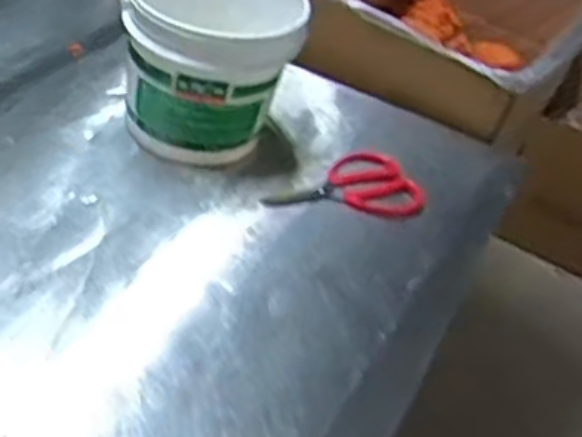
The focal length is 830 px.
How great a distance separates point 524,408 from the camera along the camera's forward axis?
1726 millimetres

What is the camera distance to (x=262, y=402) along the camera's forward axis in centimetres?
73.7

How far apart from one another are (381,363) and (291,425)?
0.113m

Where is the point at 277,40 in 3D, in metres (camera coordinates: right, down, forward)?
(-0.019, -0.184, 0.876)

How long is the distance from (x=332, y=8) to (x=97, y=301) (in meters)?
0.536

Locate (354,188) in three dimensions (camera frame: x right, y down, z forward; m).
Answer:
(0.062, -0.034, 0.964)

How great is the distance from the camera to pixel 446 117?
1.133 meters

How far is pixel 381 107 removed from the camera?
43.47 inches

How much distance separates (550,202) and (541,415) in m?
0.426

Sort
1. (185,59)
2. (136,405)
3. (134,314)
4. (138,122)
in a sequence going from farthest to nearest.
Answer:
1. (138,122)
2. (185,59)
3. (134,314)
4. (136,405)

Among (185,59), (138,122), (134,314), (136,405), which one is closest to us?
(136,405)

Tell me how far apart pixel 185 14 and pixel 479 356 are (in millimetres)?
1101

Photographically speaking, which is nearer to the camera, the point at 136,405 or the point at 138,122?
the point at 136,405

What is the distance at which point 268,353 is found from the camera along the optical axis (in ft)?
2.522

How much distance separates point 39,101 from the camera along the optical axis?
3.161ft

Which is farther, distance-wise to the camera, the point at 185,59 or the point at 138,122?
the point at 138,122

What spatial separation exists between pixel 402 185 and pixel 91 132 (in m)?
0.353

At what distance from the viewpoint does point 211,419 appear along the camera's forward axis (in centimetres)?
71.0

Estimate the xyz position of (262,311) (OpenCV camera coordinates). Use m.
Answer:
(-0.032, 0.088, 0.808)

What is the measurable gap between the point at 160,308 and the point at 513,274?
126.1 centimetres

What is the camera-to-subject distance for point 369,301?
33.58 inches

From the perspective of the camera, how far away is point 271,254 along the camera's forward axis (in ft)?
2.849
